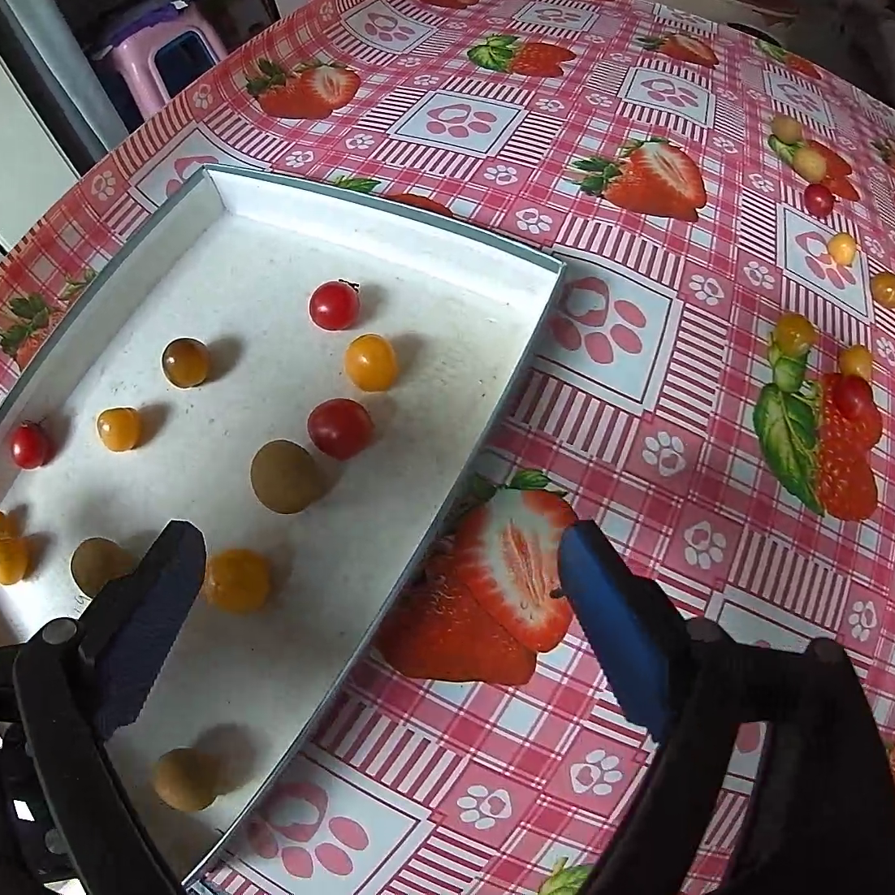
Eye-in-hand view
- Is the brown round fruit at pixel <286, 478> small enough across to fit a 10 mm opening?
1) No 2) Yes
- 1) No
- Give me the width of the red cherry tomato at pixel <340, 427>, please.
1) 41 mm 2) 23 mm 3) 73 mm
- 2) 23 mm
- From this vantage point, how far off is the red cherry tomato at pixel <340, 427>?
1) 293 mm 2) 179 mm
- 2) 179 mm
